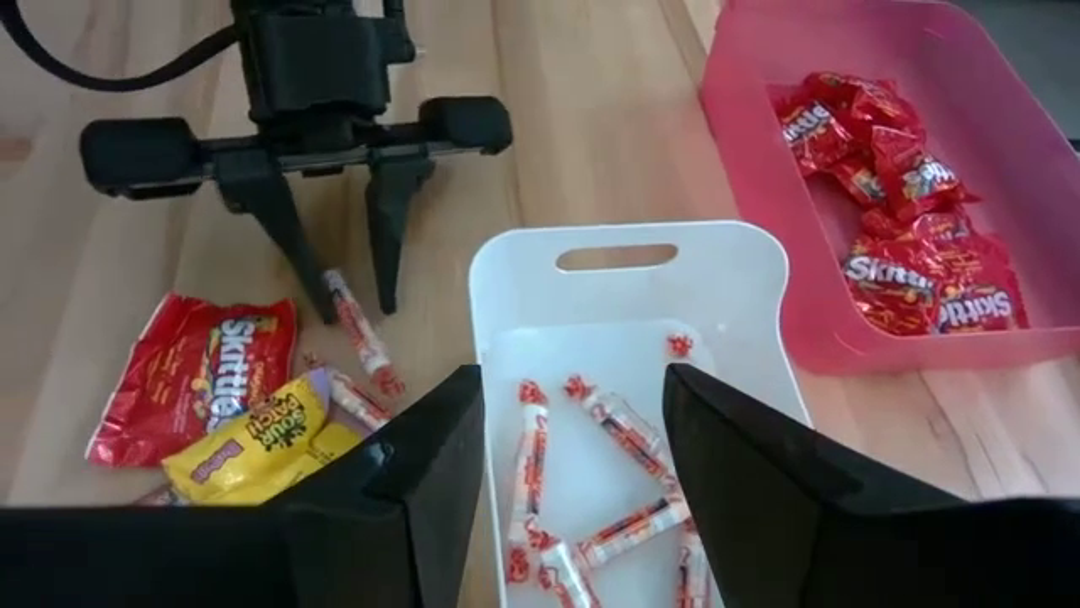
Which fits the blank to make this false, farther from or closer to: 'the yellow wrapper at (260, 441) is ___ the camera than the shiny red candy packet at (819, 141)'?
farther from
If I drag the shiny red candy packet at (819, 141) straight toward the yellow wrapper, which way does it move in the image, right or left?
left
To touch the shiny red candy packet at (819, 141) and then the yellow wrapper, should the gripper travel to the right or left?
left
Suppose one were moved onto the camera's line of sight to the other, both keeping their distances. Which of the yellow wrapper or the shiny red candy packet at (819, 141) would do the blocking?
the yellow wrapper
